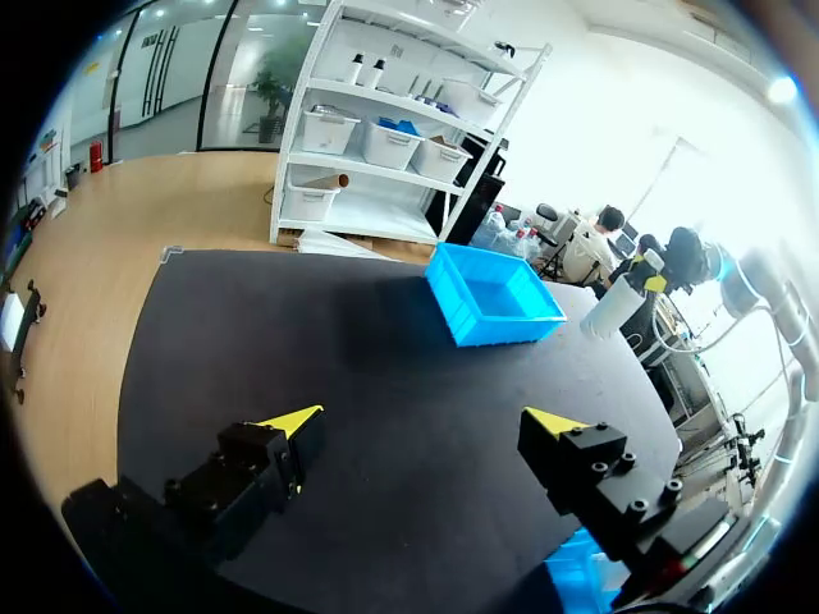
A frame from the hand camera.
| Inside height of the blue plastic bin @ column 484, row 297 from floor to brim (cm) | 7 |
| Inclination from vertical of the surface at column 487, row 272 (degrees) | 7 |
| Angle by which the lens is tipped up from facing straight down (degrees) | 49 |
